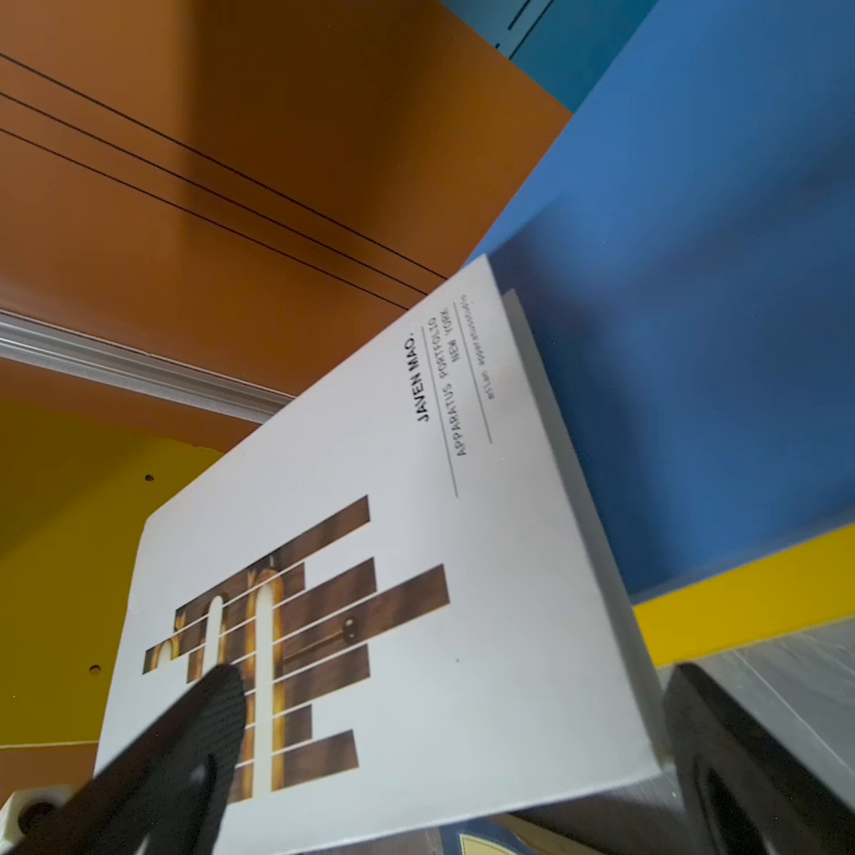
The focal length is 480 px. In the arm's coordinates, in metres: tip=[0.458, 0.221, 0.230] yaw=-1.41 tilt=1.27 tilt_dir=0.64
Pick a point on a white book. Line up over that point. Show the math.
White book: at (380, 559)
Spot straight below the gripper: (563, 692)
Gap right in the image ≈ -0.060 m
Gap up in the image ≈ 0.039 m
Image right, in the arm's axes = (cos(yaw), sin(yaw)) = (cos(-1.41), sin(-1.41)) = (0.160, -0.987)
Image up, in the arm's axes = (-sin(yaw), cos(yaw)) = (0.987, 0.160)
Move = gap right × image right + gap up × image up = -0.060 × (0.160, -0.987) + 0.039 × (0.987, 0.160) = (0.029, 0.065) m
Goal = tip + move = (0.458, 0.221) + (0.029, 0.065) = (0.487, 0.286) m
Length of the move = √(0.029² + 0.065²) = 0.071 m
Lined up before the move (within 0.02 m)? 0.071 ≥ 0.02, so no
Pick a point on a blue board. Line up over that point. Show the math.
Blue board: at (821, 241)
Spot straight below the gripper: (563, 692)
Gap right in the image ≈ 0.073 m
Gap up in the image ≈ 0.092 m
Image right, in the arm's axes = (cos(yaw), sin(yaw)) = (cos(-1.41), sin(-1.41)) = (0.160, -0.987)
Image up, in the arm's axes = (-sin(yaw), cos(yaw)) = (0.987, 0.160)
Move = gap right × image right + gap up × image up = 0.073 × (0.160, -0.987) + 0.092 × (0.987, 0.160) = (0.102, -0.057) m
Goal = tip + move = (0.458, 0.221) + (0.102, -0.057) = (0.560, 0.164) m
Length of the move = √(0.102² + (-0.057)²) = 0.117 m
Lined up before the move (within 0.02 m)? 0.117 ≥ 0.02, so no
